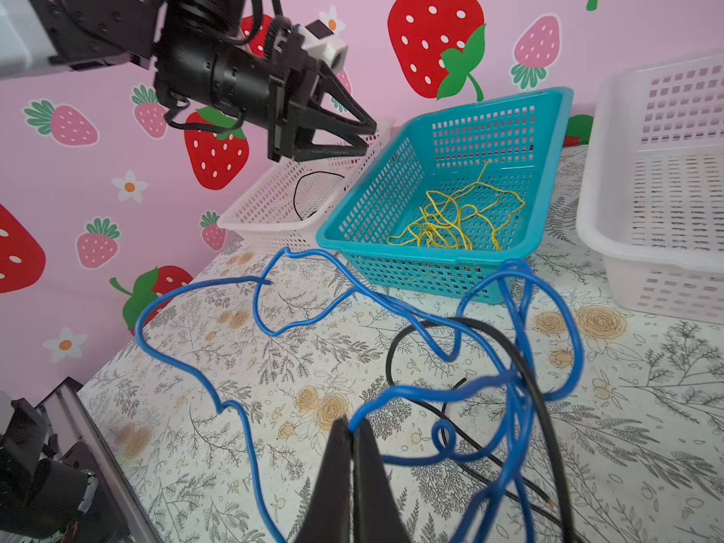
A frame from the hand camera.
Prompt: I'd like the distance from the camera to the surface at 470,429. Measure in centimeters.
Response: 28.3

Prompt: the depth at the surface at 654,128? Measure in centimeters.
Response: 42.2

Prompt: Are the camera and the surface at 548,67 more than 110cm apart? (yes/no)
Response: No

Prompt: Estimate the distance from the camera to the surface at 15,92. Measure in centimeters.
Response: 47.8

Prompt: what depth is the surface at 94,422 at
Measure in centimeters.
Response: 47.4

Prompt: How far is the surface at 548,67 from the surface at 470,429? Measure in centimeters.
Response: 53.3

